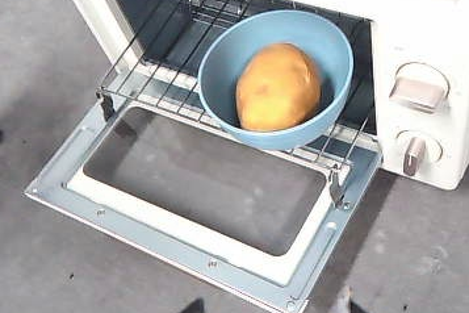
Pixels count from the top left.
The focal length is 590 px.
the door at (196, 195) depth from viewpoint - 57.3cm
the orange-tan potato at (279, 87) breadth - 6.9cm
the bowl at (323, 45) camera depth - 46.5cm
